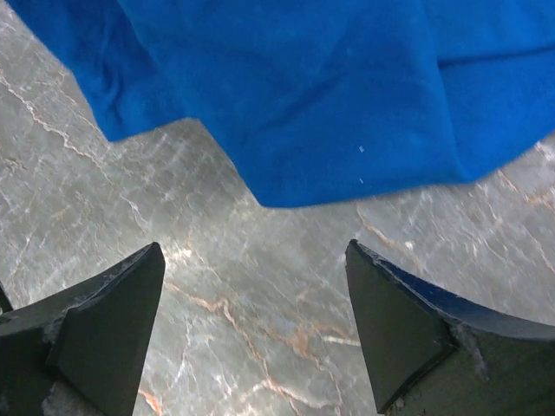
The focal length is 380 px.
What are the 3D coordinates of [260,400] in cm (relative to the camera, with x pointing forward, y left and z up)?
(19.7, 0.9, -10.2)

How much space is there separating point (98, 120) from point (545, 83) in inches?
9.59

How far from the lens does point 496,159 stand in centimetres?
19.6

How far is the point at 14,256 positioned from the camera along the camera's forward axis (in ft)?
0.723

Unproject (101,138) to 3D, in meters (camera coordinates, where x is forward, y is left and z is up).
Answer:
(0.224, 0.108, 0.043)

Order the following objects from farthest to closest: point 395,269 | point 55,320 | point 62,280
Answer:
point 62,280, point 395,269, point 55,320

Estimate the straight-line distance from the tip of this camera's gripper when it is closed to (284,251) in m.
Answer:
0.058

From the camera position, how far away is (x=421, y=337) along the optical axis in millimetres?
84

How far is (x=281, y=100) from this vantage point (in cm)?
18.4

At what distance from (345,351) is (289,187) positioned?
0.296 feet

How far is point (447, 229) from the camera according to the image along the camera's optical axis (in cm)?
19.9

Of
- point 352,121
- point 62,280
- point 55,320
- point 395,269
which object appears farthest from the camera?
point 62,280

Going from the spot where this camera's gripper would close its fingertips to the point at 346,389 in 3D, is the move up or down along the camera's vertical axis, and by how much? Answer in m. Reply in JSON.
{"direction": "down", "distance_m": 0.076}

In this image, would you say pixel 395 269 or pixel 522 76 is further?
pixel 522 76

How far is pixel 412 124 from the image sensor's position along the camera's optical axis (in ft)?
0.603

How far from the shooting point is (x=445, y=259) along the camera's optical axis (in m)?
0.197

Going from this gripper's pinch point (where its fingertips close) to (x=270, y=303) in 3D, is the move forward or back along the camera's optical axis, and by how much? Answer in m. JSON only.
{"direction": "forward", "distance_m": 0.053}

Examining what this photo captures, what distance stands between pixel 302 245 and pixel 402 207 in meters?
0.057

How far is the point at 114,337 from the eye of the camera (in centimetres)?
9.6

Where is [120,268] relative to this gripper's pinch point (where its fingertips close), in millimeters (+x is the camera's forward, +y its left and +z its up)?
(-37, 39, -1)

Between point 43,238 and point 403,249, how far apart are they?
0.209 meters

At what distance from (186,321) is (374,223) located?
0.116 meters

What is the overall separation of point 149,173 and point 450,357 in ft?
0.620

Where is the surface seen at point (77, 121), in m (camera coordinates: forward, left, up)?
(0.228, 0.125, 0.054)

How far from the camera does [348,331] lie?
0.647 feet

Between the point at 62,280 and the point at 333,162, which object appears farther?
the point at 62,280

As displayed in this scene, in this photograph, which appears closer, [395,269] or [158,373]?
[395,269]
